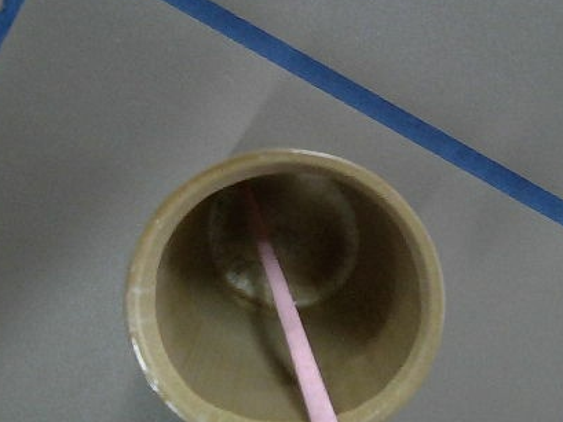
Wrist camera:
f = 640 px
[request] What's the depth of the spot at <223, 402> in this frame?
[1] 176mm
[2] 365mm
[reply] [1]
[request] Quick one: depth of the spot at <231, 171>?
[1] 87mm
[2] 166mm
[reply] [2]
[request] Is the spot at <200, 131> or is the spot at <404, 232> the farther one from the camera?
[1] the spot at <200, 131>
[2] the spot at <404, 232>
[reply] [1]
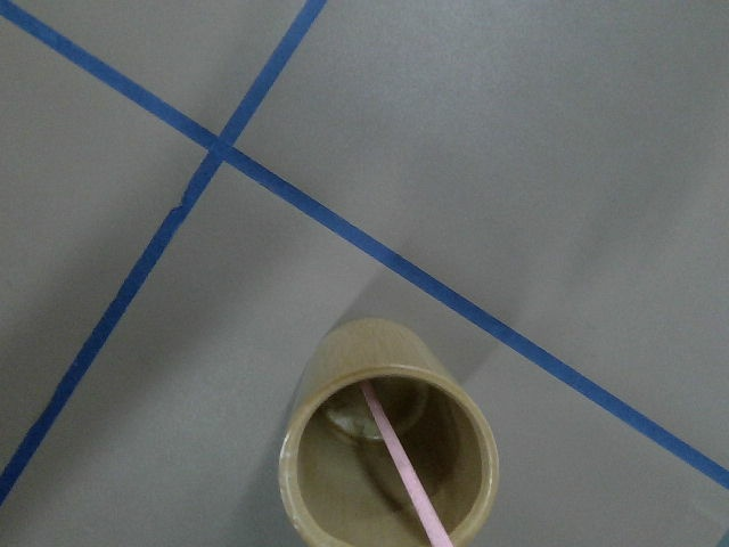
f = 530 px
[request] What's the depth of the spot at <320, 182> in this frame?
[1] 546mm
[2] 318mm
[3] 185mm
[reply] [2]
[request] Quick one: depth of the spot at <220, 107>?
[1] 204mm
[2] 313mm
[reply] [2]
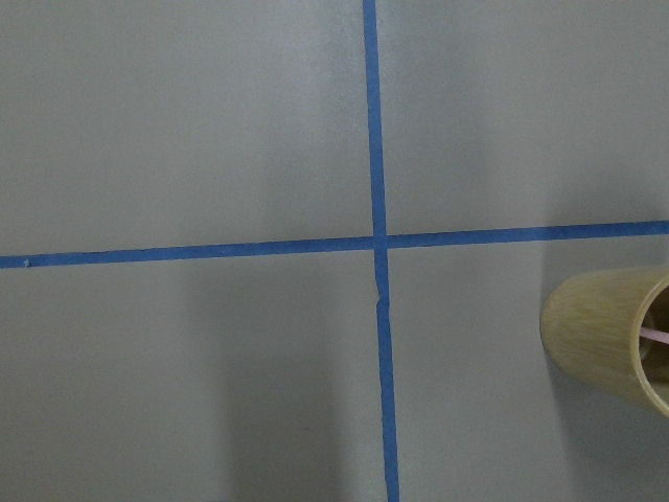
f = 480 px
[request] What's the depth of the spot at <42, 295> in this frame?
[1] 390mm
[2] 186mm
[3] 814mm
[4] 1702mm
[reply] [1]
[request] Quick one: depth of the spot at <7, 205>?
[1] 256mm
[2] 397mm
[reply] [2]
